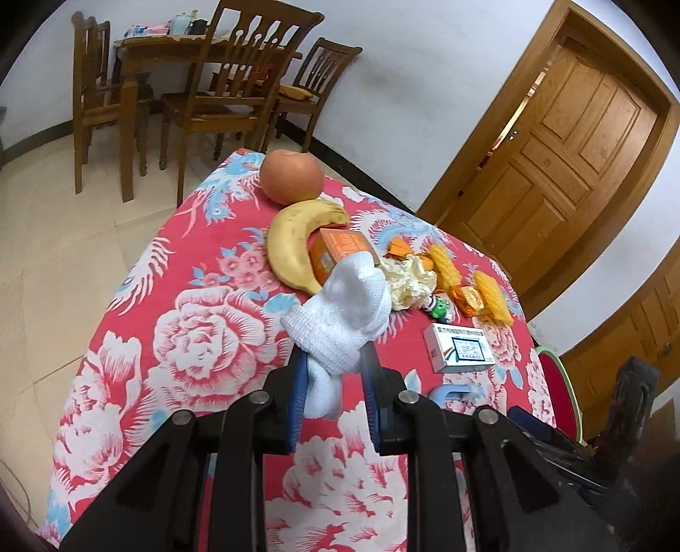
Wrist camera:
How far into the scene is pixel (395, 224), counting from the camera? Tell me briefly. The camera is separated from pixel (395, 224) by 0.396 m.
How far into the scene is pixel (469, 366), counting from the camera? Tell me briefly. The camera is separated from pixel (469, 366) by 0.239 m.
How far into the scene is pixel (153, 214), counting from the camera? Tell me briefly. The camera is separated from pixel (153, 214) by 0.880 m.
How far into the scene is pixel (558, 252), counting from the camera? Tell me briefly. The camera is separated from pixel (558, 252) by 1.172 m.
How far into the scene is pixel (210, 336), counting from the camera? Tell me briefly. The camera is separated from pixel (210, 336) by 0.171 m.
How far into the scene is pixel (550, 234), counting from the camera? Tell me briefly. The camera is separated from pixel (550, 234) by 1.201 m.
